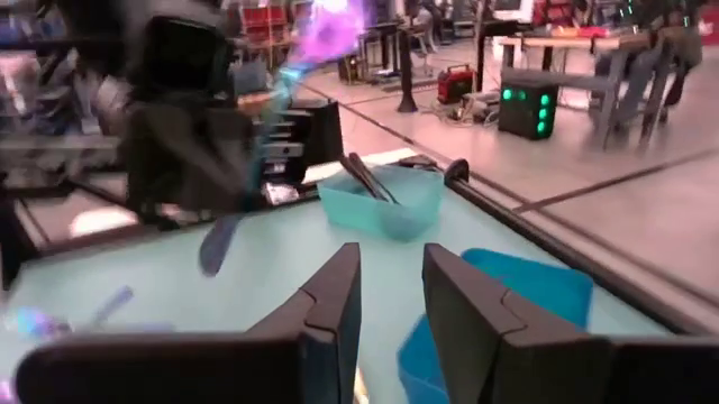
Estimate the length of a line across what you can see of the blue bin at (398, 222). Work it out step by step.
True span ≈ 19.6 cm
Edge pixels: (320, 191), (438, 209)
Apparent span = sqrt((438 - 320)^2 + (209 - 191)^2) = 119 px
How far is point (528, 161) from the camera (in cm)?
285.5
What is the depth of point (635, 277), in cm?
157.9
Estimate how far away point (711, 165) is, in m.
2.449
